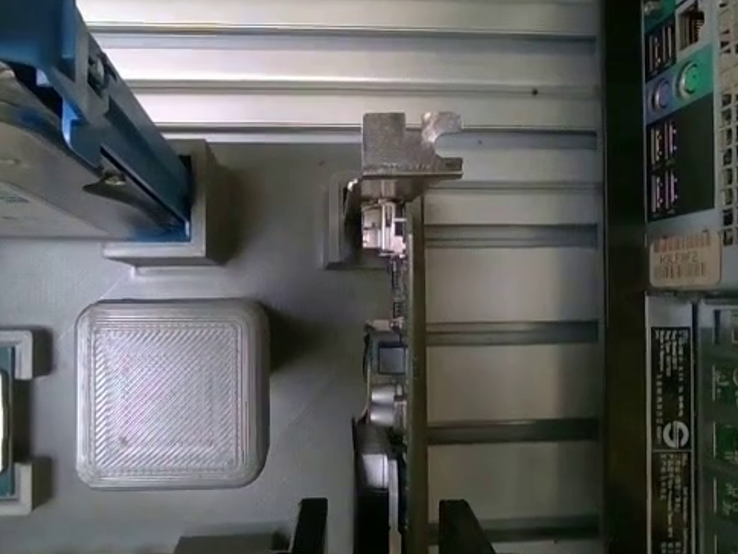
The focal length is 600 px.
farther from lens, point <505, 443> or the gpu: Point <505, 443>.
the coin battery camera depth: Not in frame.
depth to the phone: Not in the image.
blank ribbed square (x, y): <170, 394>
